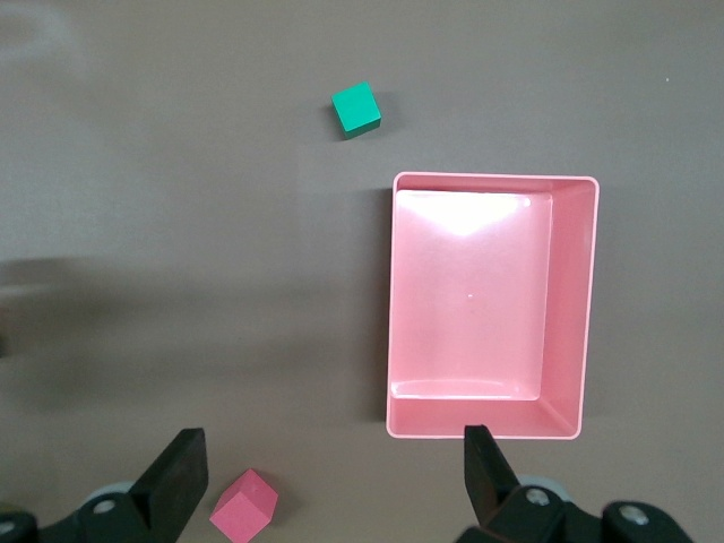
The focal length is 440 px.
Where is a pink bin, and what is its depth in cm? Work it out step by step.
Position in the image: (493, 249)
Opposite edges: (391, 304), (589, 310)
Size in the image = √((589 - 391)² + (310 - 304)²) = 198 px
True size ≈ 25.5 cm
Distance from the camera = focal length × true size / size in the image = 440 × 25.5 / 198 = 56.7 cm
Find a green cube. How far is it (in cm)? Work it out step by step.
Position in the image: (355, 106)
Opposite edges: (339, 117), (376, 103)
Size in the image = √((376 - 339)² + (117 - 103)²) = 40 px
True size ≈ 5.0 cm
Distance from the camera = focal length × true size / size in the image = 440 × 5.0 / 40 = 55.0 cm
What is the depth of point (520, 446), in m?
0.647
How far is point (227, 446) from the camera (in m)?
0.645
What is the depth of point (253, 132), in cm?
59.8
